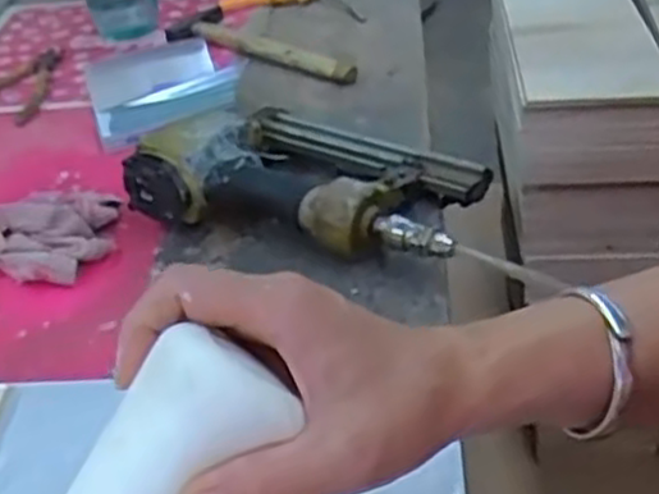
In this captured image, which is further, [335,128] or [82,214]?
[335,128]

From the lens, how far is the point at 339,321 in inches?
13.03

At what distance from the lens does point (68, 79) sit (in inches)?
36.47

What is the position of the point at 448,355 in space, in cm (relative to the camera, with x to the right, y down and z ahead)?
(4.5, 4.1, 34.3)

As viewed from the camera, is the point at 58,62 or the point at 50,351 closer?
the point at 50,351

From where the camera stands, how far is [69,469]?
496 millimetres

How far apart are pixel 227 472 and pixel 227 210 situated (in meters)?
0.383

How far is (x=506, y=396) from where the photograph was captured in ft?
1.134

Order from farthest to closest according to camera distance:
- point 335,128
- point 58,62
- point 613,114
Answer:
point 58,62
point 335,128
point 613,114

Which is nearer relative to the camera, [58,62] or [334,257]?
[334,257]

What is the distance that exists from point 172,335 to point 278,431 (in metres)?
0.050

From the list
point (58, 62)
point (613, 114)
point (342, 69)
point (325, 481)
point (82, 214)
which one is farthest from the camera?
point (58, 62)

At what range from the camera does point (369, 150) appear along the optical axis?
0.703m

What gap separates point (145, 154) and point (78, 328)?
0.139 metres

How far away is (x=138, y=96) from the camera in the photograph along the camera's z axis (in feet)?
2.782

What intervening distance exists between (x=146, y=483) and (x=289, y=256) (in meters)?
0.336

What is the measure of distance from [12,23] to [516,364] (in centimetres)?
90.3

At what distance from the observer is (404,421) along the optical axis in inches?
12.75

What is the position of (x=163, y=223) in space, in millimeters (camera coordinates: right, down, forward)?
(-125, -18, 671)

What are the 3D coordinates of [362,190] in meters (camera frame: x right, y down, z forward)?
(0.023, -0.039, 0.608)

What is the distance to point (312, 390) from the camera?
0.320 meters

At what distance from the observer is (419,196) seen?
26.20 inches

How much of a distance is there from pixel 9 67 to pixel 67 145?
8.14 inches
